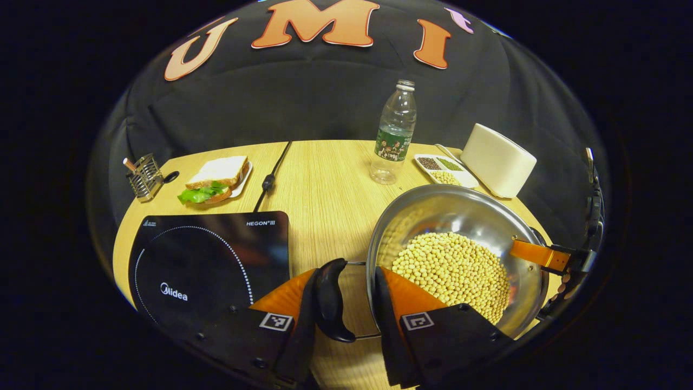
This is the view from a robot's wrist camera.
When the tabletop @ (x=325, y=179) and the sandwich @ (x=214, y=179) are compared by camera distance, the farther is the tabletop.
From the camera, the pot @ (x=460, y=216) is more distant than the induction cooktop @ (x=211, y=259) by 96 millimetres.
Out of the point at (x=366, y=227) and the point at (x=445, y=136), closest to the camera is the point at (x=366, y=227).
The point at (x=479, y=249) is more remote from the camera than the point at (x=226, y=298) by 98 millimetres.
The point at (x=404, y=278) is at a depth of 112 millimetres.
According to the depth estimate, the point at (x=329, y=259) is 196 millimetres from the camera.
